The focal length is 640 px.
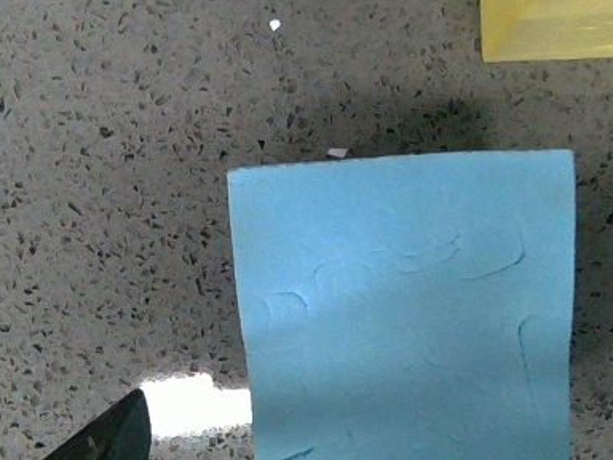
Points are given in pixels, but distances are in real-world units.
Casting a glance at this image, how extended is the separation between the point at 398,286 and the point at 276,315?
2.1 centimetres

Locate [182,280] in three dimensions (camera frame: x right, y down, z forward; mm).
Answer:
(-32, 13, 165)

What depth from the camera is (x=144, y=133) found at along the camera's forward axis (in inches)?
6.46

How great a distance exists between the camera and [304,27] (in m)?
0.159

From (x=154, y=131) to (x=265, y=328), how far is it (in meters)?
0.076

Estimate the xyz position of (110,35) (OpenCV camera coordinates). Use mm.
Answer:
(-48, -48, 163)

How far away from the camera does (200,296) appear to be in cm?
16.5

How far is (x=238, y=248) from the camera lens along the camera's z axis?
107 millimetres

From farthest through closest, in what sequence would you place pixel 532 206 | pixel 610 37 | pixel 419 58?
pixel 419 58 > pixel 610 37 > pixel 532 206

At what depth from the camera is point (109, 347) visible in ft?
0.552

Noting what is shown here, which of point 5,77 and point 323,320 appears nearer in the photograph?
point 323,320

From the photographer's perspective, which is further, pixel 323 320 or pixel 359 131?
pixel 359 131

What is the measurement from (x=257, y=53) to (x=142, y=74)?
0.096 feet

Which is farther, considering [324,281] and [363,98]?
[363,98]

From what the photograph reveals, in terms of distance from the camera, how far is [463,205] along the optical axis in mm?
103

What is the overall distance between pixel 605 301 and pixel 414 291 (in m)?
0.076

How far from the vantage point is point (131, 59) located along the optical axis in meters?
0.163

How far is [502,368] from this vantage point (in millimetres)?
104

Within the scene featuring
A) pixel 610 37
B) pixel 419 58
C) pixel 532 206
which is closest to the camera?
pixel 532 206

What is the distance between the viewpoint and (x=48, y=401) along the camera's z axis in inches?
6.71

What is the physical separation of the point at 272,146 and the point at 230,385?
63 mm

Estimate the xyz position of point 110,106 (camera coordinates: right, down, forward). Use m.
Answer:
(-0.049, -0.031, 0.164)

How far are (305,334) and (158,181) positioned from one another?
0.075 m
